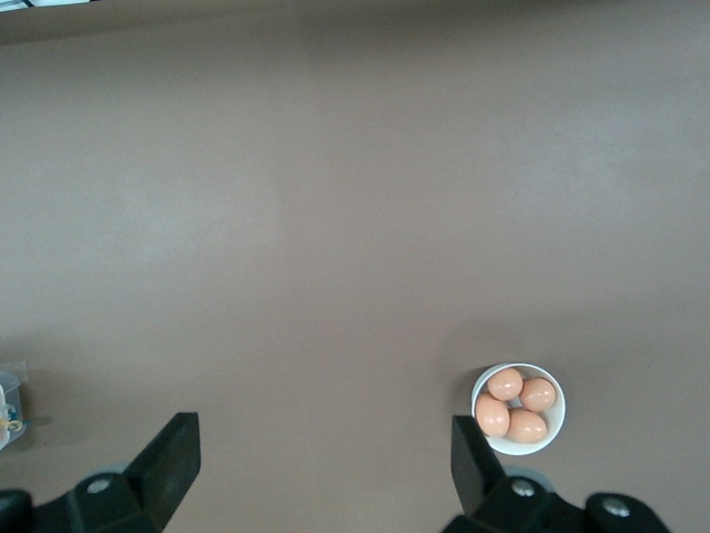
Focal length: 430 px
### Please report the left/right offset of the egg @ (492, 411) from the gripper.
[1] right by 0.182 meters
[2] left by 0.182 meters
1

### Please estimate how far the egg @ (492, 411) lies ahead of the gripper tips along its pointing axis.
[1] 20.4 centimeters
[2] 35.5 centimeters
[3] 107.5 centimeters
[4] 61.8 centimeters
2

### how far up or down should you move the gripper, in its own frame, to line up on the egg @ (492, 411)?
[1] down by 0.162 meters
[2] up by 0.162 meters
1

